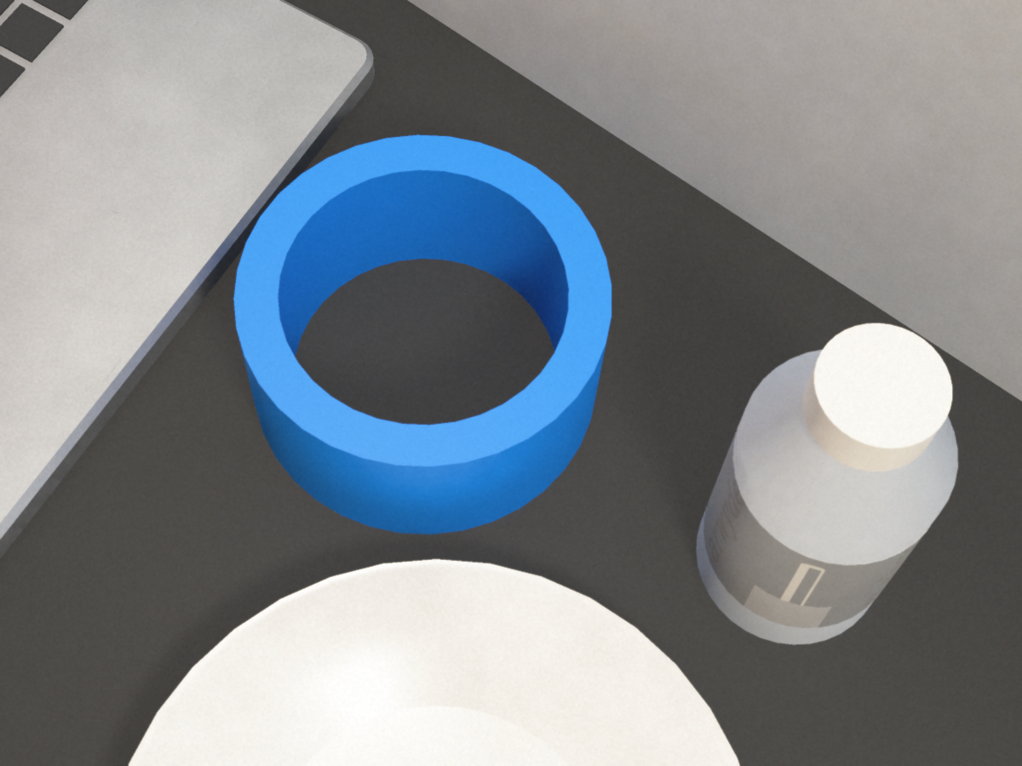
Operator: Distance of the bottle at (x=829, y=484) from the lens, in inches? Digits only.
Robot: 14.5
Operator: Range to the spot at (x=714, y=444), in inches? Digits only.
Robot: 18.4
Operator: Q: distance between the bottle at (x=829, y=484) and the spot at (x=559, y=698), in inches? Digits only.
Robot: 4.0
